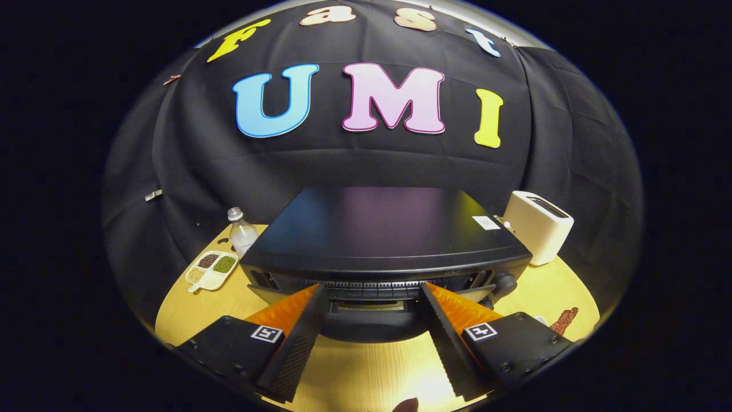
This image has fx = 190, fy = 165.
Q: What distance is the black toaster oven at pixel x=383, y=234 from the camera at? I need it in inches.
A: 7.7 in
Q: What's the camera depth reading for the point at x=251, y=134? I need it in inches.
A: 20.0 in
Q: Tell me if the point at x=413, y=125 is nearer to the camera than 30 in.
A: yep
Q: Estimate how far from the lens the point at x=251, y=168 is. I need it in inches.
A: 22.3 in
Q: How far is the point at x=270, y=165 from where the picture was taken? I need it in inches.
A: 22.7 in
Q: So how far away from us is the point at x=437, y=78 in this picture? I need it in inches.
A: 18.4 in
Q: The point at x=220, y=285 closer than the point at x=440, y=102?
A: yep
